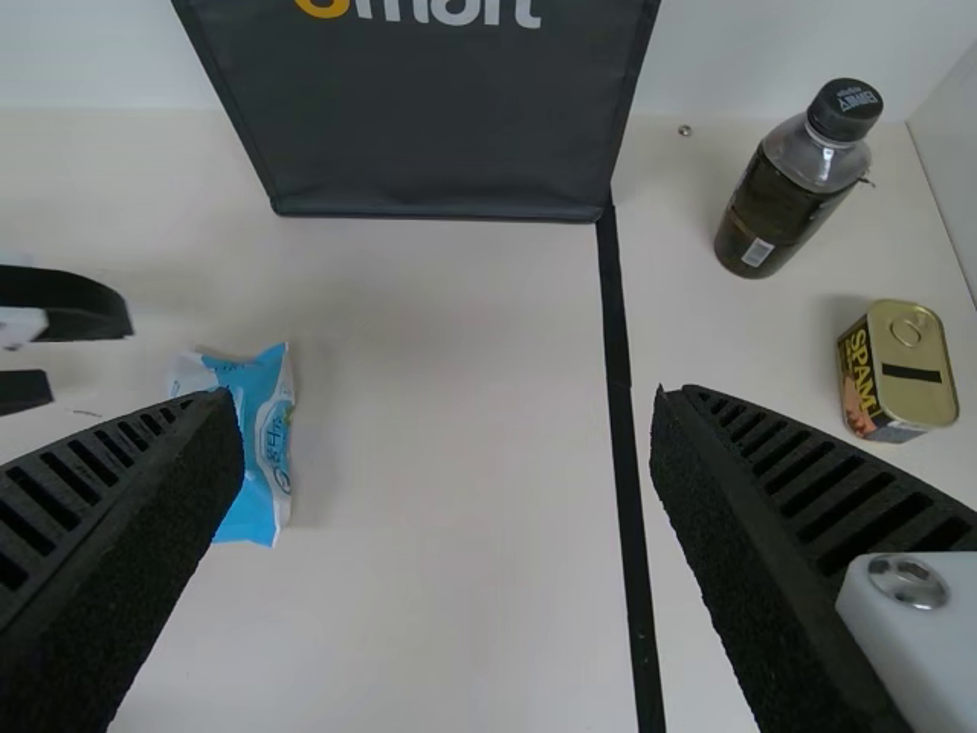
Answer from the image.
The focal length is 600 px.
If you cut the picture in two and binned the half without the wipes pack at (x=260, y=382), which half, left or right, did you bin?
Right
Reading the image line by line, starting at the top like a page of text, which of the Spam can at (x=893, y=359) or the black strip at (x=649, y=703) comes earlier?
The Spam can
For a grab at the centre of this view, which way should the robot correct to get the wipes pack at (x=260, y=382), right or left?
Left
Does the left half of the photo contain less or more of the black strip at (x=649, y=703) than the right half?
Less
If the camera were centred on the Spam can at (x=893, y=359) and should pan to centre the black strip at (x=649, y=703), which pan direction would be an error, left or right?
Right
